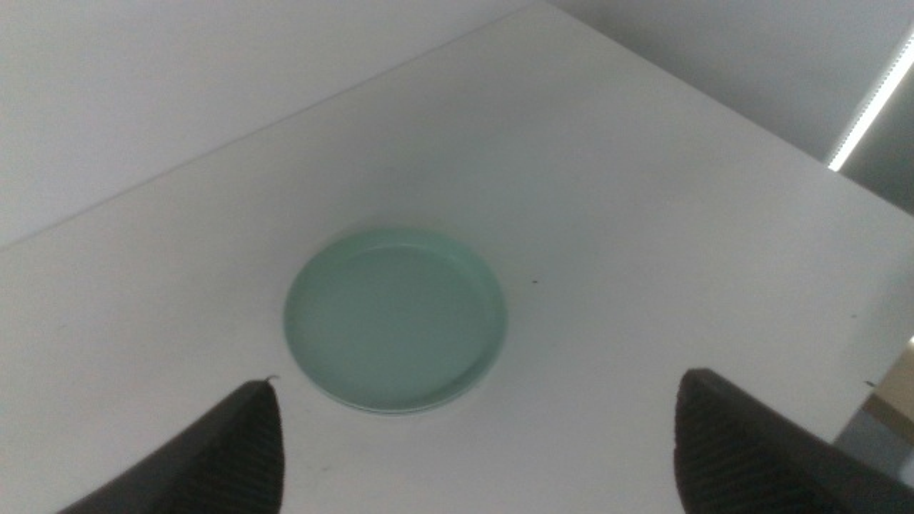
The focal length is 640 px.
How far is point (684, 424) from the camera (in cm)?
11.3
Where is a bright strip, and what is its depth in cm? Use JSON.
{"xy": [871, 106], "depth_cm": 75.1}
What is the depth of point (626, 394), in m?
0.525
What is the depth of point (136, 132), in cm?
61.7
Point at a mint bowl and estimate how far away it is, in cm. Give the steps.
Location: (396, 321)
Edges: (284, 319), (506, 319)
Size in pixels = 506 - 284 = 222 px
True size ≈ 18.7 cm
Depth = focal length · true size / size in pixels = 640 · 18.7 / 222 = 53.9 cm
